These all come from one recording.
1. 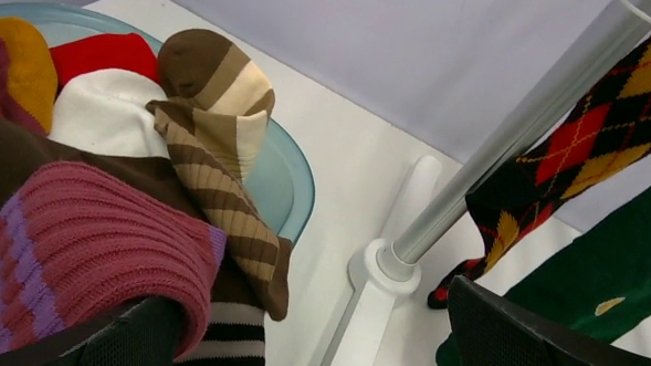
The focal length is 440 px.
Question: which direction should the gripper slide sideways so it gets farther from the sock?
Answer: left

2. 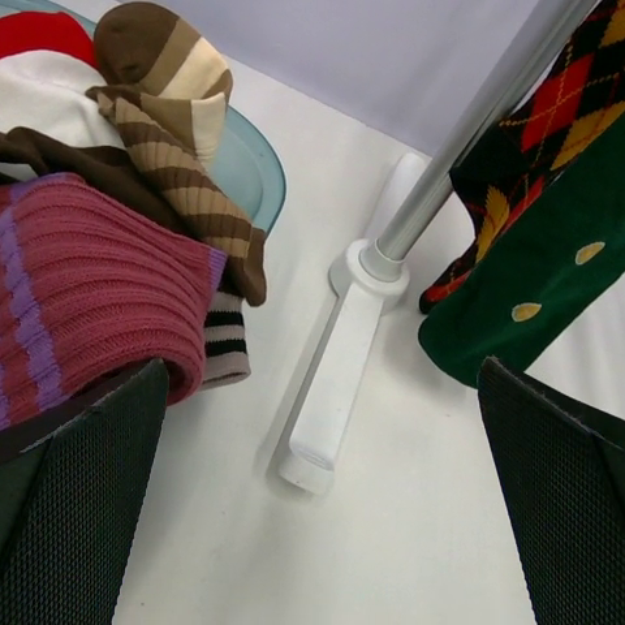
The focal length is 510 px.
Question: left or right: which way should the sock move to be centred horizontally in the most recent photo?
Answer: right

